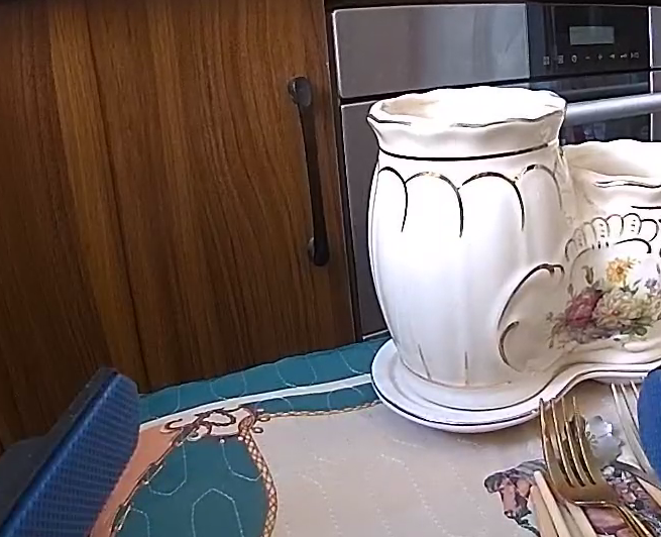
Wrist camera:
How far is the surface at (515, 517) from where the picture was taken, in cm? 23.0cm
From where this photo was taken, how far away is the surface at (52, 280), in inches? 17.3in
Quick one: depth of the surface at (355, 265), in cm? 53.6cm
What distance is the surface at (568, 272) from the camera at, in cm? 24.4cm
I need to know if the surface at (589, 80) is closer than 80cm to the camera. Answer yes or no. yes
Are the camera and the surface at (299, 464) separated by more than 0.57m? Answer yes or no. no
